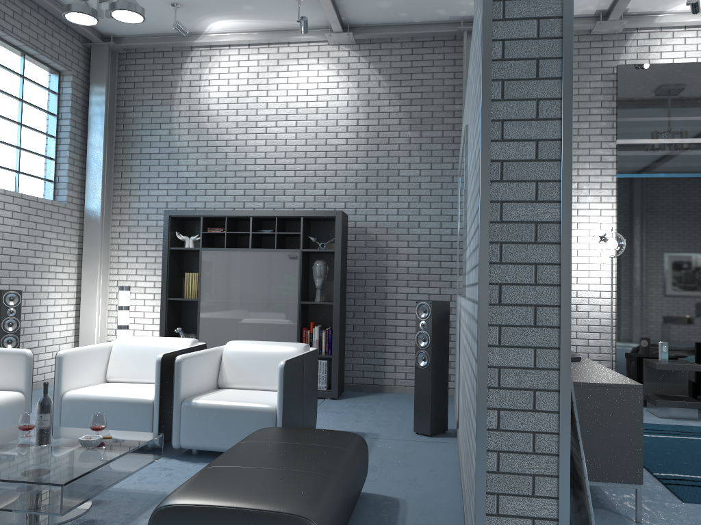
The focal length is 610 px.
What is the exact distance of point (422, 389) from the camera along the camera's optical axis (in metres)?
4.71

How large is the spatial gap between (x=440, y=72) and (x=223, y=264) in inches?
124

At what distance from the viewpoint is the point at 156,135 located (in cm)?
718

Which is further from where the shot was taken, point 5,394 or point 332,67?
point 332,67

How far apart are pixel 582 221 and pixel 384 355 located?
2543 millimetres

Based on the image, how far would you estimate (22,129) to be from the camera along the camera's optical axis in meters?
6.32

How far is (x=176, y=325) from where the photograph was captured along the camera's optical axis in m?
6.67

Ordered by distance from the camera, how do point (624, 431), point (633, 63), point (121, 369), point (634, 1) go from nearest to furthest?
point (624, 431)
point (121, 369)
point (634, 1)
point (633, 63)

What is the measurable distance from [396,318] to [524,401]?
4.57 metres

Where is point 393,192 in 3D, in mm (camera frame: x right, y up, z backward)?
(481, 776, -6711)

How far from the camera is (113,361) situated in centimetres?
469

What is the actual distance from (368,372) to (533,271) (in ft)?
15.6

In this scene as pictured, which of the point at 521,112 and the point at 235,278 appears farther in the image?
the point at 235,278

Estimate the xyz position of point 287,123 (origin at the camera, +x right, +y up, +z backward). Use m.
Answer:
(-0.72, 1.59, -6.94)

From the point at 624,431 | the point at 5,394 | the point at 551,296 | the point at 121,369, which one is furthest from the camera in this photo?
the point at 121,369

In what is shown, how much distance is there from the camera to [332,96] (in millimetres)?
6868

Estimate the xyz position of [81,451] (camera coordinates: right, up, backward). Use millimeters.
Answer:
(-1316, -927, -2973)

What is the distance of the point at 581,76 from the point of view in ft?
21.2

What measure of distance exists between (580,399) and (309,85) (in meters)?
4.99

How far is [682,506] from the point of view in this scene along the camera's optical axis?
3252mm

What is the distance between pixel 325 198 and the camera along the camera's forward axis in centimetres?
683

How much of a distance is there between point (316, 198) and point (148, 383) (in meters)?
2.99
